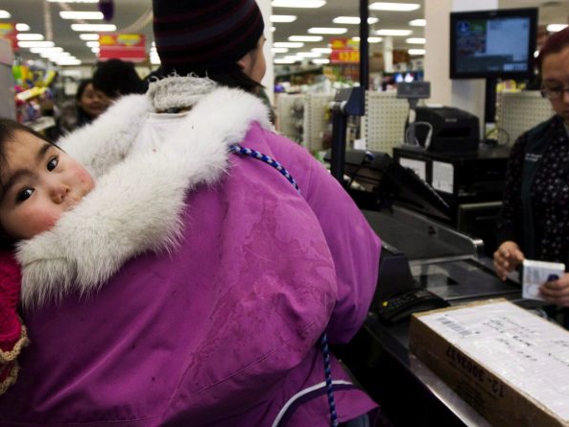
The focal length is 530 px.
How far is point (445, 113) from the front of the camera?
108 inches

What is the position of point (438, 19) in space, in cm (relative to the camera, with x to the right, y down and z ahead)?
(120, -150, 409)

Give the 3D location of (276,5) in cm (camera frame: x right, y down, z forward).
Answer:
(-18, -493, 1254)

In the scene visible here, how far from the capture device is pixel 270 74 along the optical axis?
5.71m

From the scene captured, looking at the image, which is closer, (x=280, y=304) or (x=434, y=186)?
(x=280, y=304)

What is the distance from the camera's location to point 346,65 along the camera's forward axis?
1912 cm

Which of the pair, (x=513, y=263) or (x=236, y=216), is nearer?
(x=236, y=216)

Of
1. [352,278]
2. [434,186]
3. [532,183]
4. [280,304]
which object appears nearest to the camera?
[280,304]

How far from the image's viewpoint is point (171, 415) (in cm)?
69

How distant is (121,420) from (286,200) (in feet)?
1.24

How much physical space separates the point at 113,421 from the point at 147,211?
0.94 ft

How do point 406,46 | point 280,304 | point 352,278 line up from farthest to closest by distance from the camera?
1. point 406,46
2. point 352,278
3. point 280,304

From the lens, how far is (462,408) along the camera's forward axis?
104 centimetres

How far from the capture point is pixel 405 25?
638 inches

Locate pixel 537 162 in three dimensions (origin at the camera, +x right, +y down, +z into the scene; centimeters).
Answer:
(87, -17, 181)

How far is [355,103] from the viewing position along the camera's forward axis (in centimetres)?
153

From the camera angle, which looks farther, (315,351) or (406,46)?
(406,46)

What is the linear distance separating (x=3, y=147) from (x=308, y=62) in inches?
1003

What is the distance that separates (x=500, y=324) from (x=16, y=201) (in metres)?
0.97

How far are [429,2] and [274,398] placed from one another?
4.08m

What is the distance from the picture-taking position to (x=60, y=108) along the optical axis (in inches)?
276

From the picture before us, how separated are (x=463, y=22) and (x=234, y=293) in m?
2.90

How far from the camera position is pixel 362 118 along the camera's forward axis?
3.48 m
